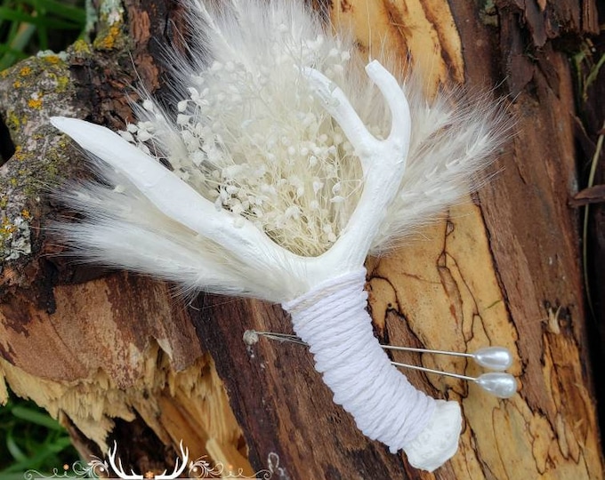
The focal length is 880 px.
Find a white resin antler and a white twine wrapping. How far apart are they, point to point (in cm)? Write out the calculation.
White resin antler: at (318, 267), depth ≈ 17.6 cm
White twine wrapping: at (371, 373), depth ≈ 17.7 cm
Difference in the image plane ≈ 2.4 cm
Depth difference = 17.7 - 17.6 = 0.1 cm
Straight-line distance = √(difference in the image plane² + depth difference²) = √(2.4² + 0.1²) = 2.4 cm
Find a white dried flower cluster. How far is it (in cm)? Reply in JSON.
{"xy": [263, 143], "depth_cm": 18.1}
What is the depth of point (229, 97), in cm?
18.0
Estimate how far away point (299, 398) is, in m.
0.20
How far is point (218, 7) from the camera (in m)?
0.19
